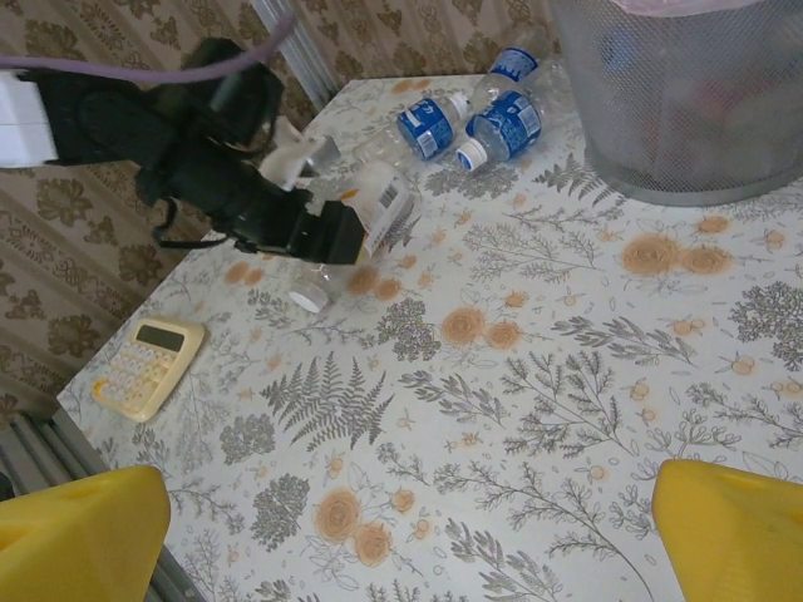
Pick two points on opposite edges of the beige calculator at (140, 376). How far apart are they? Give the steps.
Real size: about 12.3 cm
Opposite edges: (117, 410), (179, 321)
Size in the image = sqrt((179 - 117)^2 + (410 - 321)^2) = 108 px
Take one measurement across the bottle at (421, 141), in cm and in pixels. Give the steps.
Real size: about 6.7 cm
Opposite edges: (401, 112), (432, 158)
Size in the image = sqrt((432 - 401)^2 + (158 - 112)^2) = 55 px
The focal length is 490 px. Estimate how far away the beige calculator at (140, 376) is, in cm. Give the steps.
Depth = focal length * real size / size in the image = 490 * 12.3 / 108 = 55.8 cm
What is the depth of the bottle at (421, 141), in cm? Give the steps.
Depth = focal length * real size / size in the image = 490 * 6.7 / 55 = 59.7 cm
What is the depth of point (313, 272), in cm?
55.1
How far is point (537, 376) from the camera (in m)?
0.393
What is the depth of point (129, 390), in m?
0.569
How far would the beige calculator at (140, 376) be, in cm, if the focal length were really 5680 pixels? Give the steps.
Depth = focal length * real size / size in the image = 5680 * 12.3 / 108 = 646.9 cm
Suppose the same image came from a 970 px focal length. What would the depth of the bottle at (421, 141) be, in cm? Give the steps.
Depth = focal length * real size / size in the image = 970 * 6.7 / 55 = 118.2 cm
